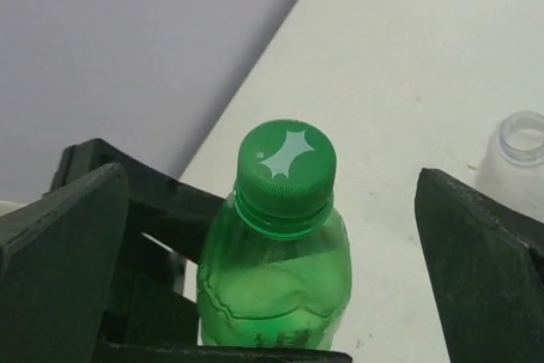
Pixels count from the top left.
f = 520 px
A scan reads the image's pixels row by row starting from the top. Which does it reach first, the green bottle near (274, 262) or the green cap near (285, 152)?

the green cap

After turning the picture upside down, would the green bottle near (274, 262) end up nearer the top edge than the green cap near (285, 152)?

yes

